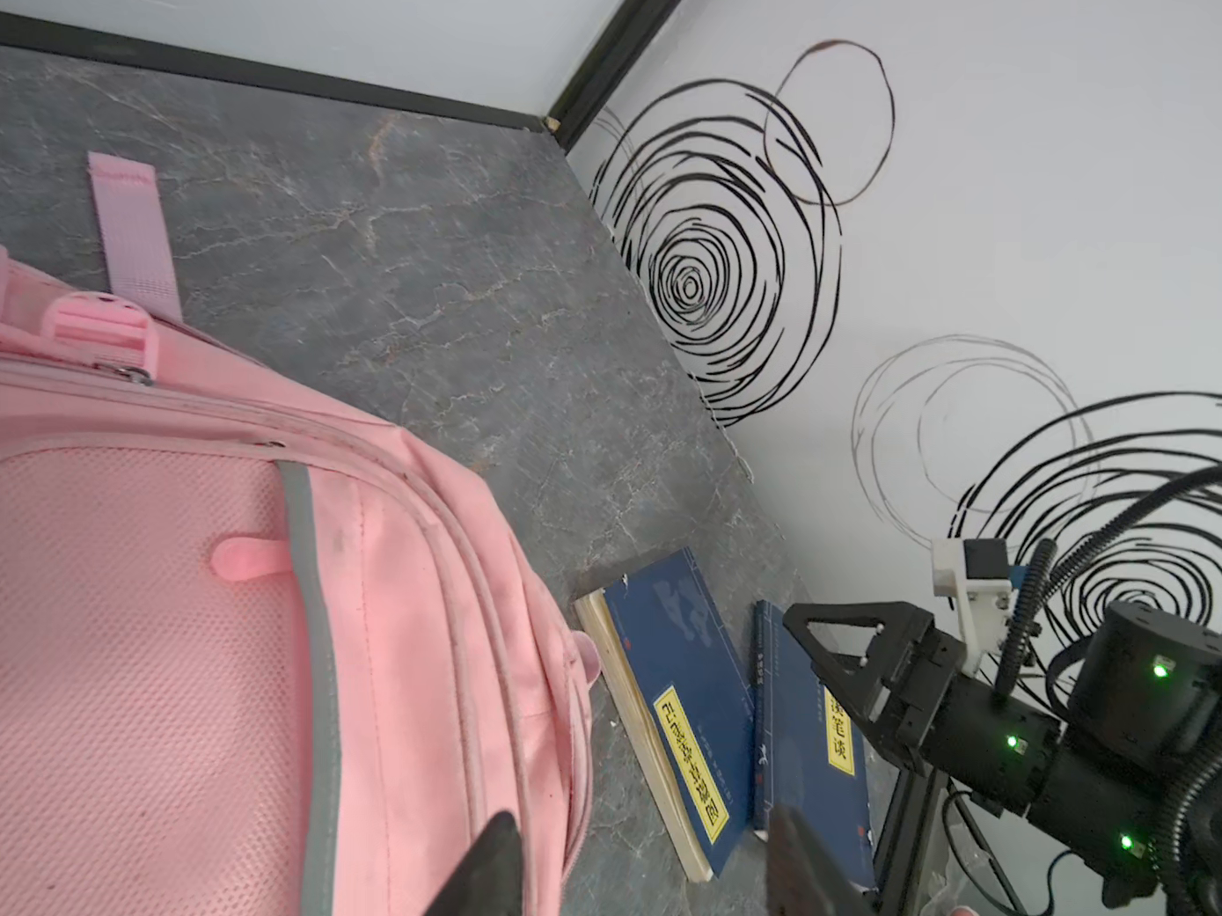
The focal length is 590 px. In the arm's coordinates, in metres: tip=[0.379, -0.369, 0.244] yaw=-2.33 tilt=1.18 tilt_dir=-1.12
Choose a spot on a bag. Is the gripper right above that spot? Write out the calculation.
Bag: at (207, 670)
Going straight down, the gripper lands at: (330, 877)
Error right in the image ≈ -0.051 m
Error up in the image ≈ 0.054 m
Image right, in the arm's axes = (cos(yaw), sin(yaw)) = (cos(-2.33), sin(-2.33)) = (-0.688, -0.725)
Image up, in the arm's axes = (-sin(yaw), cos(yaw)) = (0.725, -0.688)
Move = error right · image right + error up · image up = -0.051 · (-0.688, -0.725) + 0.054 · (0.725, -0.688) = (0.074, 0.000) m
Target = tip + move = (0.379, -0.369) + (0.074, 0.000) = (0.453, -0.369) m
Length of the move = √(0.074² + 0.000²) = 0.074 m
Lined up (within 0.02 m)? 0.074 ≥ 0.02, so no
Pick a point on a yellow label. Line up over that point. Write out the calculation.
Yellow label: at (669, 714)
Going straight down, the gripper lands at: (330, 877)
Error right in the image ≈ 0.214 m
Error up in the image ≈ 0.096 m
Image right, in the arm's axes = (cos(yaw), sin(yaw)) = (cos(-2.33), sin(-2.33)) = (-0.688, -0.725)
Image up, in the arm's axes = (-sin(yaw), cos(yaw)) = (0.725, -0.688)
Move = error right · image right + error up · image up = 0.214 · (-0.688, -0.725) + 0.096 · (0.725, -0.688) = (-0.078, -0.221) m
Target = tip + move = (0.379, -0.369) + (-0.078, -0.221) = (0.301, -0.590) m
Length of the move = √((-0.078)² + (-0.221)²) = 0.234 m
Lined up before moving (within 0.02 m)? 0.234 ≥ 0.02, so no
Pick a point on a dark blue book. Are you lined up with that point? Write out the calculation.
Dark blue book: at (652, 618)
Going straight down, the gripper lands at: (330, 877)
Error right in the image ≈ 0.199 m
Error up in the image ≈ 0.156 m
Image right, in the arm's axes = (cos(yaw), sin(yaw)) = (cos(-2.33), sin(-2.33)) = (-0.688, -0.725)
Image up, in the arm's axes = (-sin(yaw), cos(yaw)) = (0.725, -0.688)
Move = error right · image right + error up · image up = 0.199 · (-0.688, -0.725) + 0.156 · (0.725, -0.688) = (-0.024, -0.252) m
Target = tip + move = (0.379, -0.369) + (-0.024, -0.252) = (0.355, -0.621) m
Length of the move = √((-0.024)² + (-0.252)²) = 0.253 m
Lined up (within 0.02 m)? 0.253 ≥ 0.02, so no
